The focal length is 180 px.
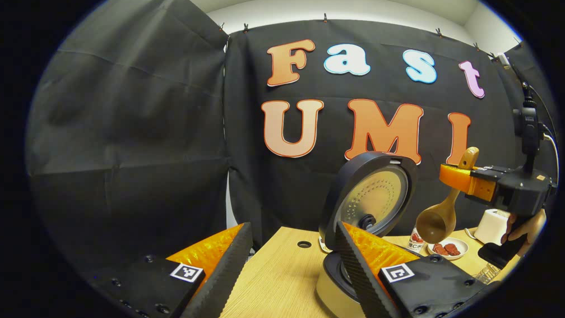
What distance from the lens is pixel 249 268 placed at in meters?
0.455

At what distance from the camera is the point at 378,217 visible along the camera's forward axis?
1.105 feet

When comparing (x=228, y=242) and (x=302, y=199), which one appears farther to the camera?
(x=302, y=199)

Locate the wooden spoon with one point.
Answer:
(439, 217)

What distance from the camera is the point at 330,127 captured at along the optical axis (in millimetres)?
742

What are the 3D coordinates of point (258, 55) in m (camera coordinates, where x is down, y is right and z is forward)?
(-0.663, -0.142, 0.851)

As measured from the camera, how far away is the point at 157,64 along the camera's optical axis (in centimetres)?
47.4

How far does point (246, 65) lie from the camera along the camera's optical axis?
89.7 cm

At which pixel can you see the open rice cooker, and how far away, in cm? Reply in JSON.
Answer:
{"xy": [379, 196], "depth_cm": 31.4}

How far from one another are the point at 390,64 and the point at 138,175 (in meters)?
1.153

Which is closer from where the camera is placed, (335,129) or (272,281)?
(272,281)

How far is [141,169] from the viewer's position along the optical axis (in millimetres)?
463

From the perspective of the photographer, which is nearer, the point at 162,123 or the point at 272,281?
the point at 272,281

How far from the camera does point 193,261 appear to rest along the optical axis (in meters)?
0.081

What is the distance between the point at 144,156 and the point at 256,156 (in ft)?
1.855

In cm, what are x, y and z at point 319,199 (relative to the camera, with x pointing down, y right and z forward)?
(21.3, 16.9, 79.9)

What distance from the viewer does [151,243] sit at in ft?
1.518

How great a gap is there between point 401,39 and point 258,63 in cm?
81.0

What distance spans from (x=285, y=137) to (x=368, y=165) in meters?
0.600
